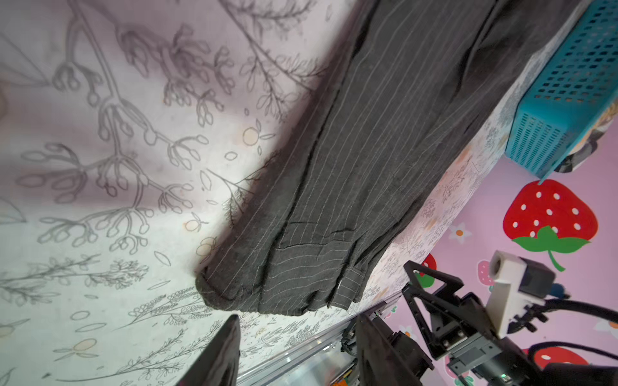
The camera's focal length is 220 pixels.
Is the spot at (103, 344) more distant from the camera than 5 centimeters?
yes
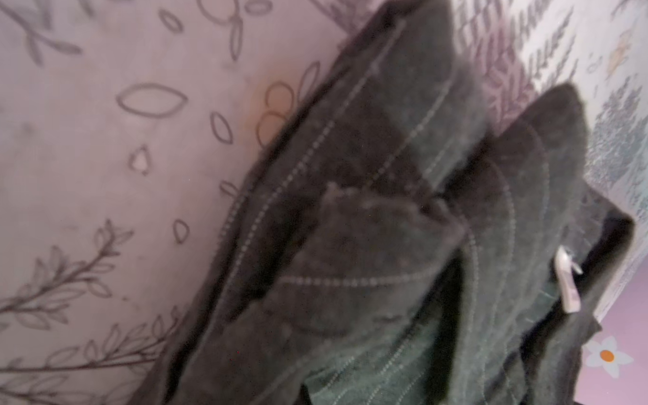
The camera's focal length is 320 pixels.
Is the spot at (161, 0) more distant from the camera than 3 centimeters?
yes
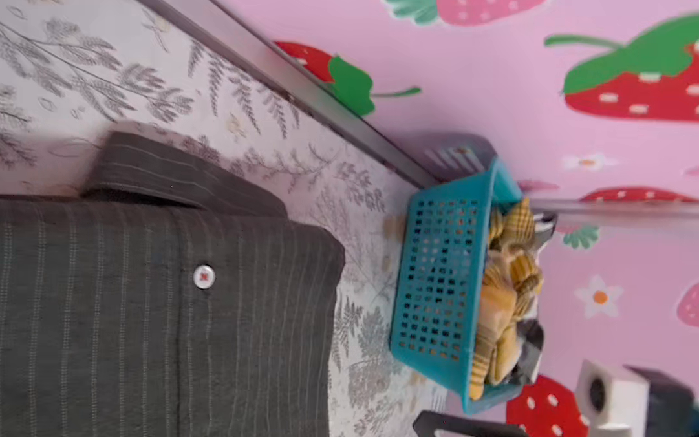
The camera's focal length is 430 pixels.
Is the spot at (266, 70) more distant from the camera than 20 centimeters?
yes
